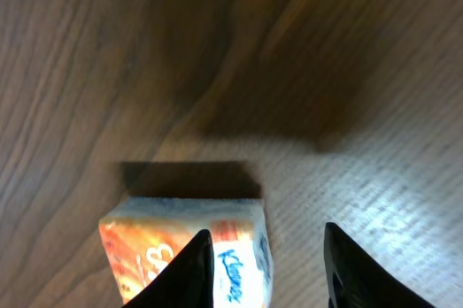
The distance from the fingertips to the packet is 2.1 inches.
